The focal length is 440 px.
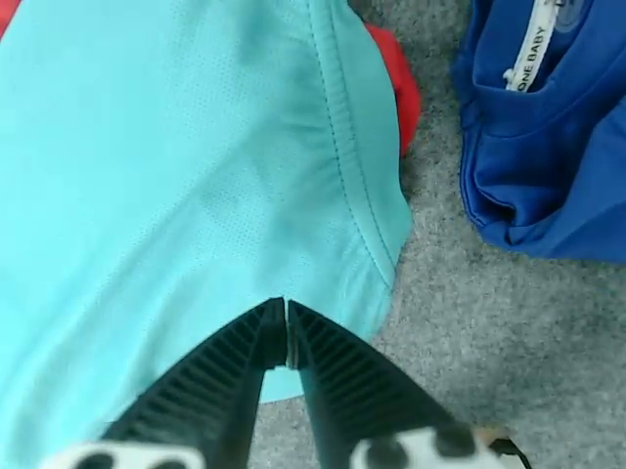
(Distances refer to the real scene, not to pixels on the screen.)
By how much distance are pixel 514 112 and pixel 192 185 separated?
13.2 cm

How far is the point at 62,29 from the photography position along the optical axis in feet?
0.47

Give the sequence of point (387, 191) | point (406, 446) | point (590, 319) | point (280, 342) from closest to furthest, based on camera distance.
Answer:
point (406, 446) < point (280, 342) < point (387, 191) < point (590, 319)

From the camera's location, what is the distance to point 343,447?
3.03 inches

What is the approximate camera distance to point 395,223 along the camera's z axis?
17.7 cm

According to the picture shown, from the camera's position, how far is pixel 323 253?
16.5 cm

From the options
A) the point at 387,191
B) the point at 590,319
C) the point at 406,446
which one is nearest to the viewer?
the point at 406,446

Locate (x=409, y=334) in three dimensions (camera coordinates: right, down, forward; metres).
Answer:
(0.051, 0.052, 0.232)

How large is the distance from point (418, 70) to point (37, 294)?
0.582 feet

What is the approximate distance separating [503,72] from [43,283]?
19.4 cm

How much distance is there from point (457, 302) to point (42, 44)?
0.21 metres

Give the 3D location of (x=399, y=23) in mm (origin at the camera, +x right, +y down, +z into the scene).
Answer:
(37, -89, 187)

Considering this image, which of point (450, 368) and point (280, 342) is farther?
point (450, 368)

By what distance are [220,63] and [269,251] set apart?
0.06 meters

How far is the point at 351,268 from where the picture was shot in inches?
6.76

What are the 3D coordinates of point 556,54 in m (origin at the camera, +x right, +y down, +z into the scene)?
(0.096, -0.072, 0.174)

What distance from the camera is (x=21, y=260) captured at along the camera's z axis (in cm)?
16.4

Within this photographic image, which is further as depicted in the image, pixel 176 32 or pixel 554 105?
pixel 554 105

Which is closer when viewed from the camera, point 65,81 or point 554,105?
point 65,81

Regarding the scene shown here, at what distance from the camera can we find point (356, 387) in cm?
9.3

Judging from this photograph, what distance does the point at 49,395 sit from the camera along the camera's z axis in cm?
17.0

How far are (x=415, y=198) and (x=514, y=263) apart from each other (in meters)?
0.06

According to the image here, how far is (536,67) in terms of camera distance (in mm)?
172
